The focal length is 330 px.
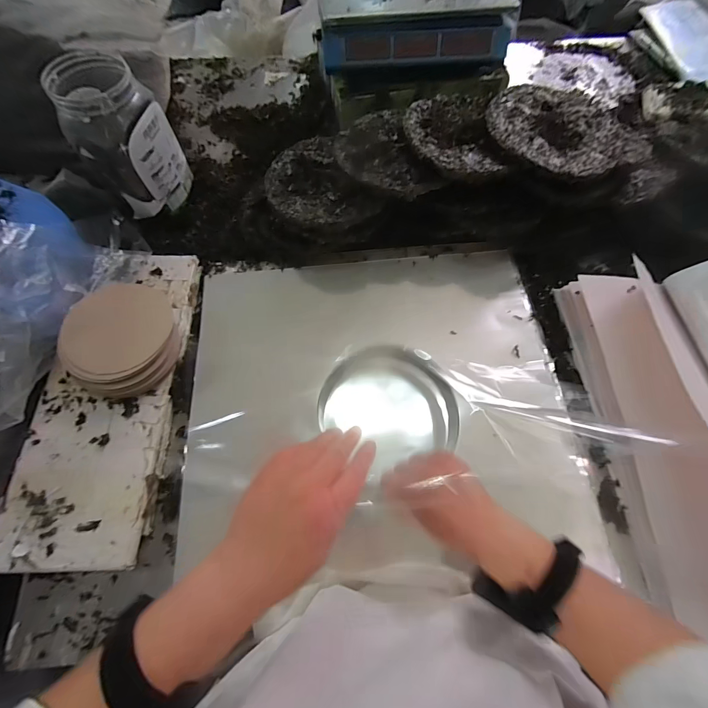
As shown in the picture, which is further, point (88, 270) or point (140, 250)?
point (140, 250)

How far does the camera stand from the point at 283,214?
19.07 inches

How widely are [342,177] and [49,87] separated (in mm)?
398

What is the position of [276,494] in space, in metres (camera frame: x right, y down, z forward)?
(-0.057, 0.103, 0.244)

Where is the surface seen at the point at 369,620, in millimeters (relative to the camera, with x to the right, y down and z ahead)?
(14, 243, 301)

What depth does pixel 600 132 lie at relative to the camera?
0.501m

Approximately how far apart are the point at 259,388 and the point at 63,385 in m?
0.274

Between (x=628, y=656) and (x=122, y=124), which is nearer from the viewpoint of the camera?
(x=628, y=656)

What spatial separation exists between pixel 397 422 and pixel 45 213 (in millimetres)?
566

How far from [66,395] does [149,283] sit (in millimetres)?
199

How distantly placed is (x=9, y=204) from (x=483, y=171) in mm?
651

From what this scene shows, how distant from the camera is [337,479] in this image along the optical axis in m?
0.249

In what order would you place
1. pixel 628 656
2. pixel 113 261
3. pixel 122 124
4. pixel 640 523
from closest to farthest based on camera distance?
1. pixel 628 656
2. pixel 640 523
3. pixel 122 124
4. pixel 113 261

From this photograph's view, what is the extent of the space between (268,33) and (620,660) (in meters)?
2.361

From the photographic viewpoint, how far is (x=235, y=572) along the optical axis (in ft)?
0.740

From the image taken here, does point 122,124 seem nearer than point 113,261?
Yes

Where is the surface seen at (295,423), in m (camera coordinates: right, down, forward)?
(-0.083, 0.099, 0.467)

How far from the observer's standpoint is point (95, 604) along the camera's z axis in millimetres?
390

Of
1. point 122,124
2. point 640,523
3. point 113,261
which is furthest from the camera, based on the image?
point 113,261

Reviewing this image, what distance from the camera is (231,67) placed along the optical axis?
2.670 feet

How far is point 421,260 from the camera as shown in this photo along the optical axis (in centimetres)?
56.9

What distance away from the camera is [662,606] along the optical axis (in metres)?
0.392

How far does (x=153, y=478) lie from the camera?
0.431 metres
